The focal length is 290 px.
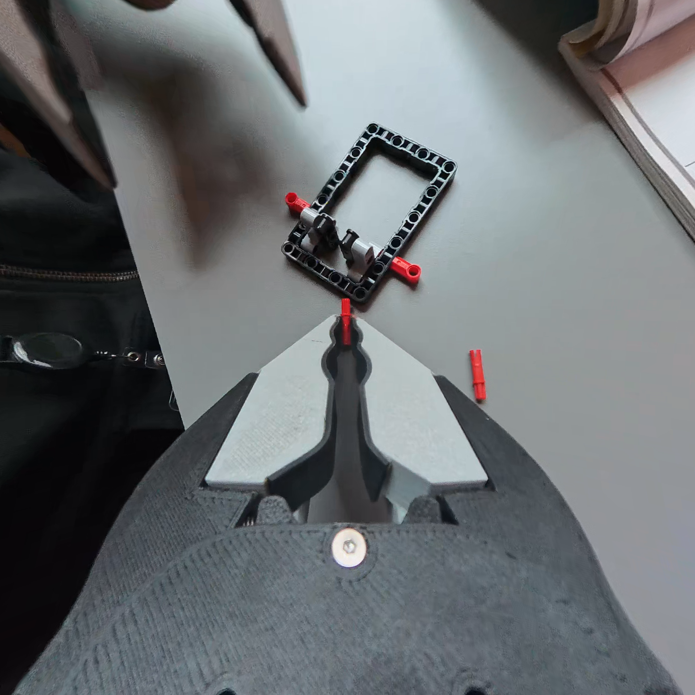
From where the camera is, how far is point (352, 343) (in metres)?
0.128

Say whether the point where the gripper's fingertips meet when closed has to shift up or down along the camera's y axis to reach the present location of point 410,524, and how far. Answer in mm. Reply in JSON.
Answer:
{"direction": "down", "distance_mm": 46}

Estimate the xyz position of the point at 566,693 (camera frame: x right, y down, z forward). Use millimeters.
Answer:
(27, 43, 36)

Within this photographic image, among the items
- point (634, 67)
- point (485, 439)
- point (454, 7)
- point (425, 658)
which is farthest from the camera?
point (454, 7)

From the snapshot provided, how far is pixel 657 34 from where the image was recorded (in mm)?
133

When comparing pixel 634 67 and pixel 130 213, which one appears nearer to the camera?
pixel 634 67

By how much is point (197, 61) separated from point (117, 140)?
76mm

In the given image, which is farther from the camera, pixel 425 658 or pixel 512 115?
pixel 512 115

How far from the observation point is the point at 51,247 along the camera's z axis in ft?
0.591

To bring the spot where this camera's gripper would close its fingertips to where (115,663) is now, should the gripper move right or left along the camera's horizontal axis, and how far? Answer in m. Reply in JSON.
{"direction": "left", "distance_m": 0.030}

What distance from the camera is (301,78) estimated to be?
12.7 centimetres

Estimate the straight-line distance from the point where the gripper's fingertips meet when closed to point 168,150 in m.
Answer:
0.166

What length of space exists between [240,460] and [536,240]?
6.45 inches

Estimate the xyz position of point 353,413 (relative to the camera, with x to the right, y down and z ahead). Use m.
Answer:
(0.003, 0.034, 0.149)

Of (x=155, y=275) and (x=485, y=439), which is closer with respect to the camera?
(x=485, y=439)

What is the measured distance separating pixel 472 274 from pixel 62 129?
18.7 centimetres

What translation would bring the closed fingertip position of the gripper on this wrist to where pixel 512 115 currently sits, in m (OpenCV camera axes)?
(0.089, -0.110, 0.003)

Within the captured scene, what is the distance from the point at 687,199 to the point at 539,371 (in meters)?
0.100

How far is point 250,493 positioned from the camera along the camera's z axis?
6.2cm

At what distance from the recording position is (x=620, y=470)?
5.02 inches

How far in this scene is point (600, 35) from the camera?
5.59 inches

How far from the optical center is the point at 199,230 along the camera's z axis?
17.8cm

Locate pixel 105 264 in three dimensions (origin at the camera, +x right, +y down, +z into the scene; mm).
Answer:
(-168, -58, 203)

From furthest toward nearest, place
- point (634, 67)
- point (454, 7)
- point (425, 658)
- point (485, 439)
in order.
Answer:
point (454, 7), point (634, 67), point (485, 439), point (425, 658)

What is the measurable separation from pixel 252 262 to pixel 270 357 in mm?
57

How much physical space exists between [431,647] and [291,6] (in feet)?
0.998

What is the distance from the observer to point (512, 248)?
147 millimetres
